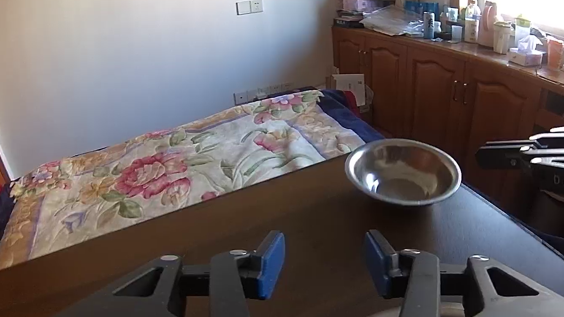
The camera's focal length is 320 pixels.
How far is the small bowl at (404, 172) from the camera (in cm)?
36.1
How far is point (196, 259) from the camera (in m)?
0.288
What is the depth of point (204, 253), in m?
0.296
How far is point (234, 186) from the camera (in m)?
0.858
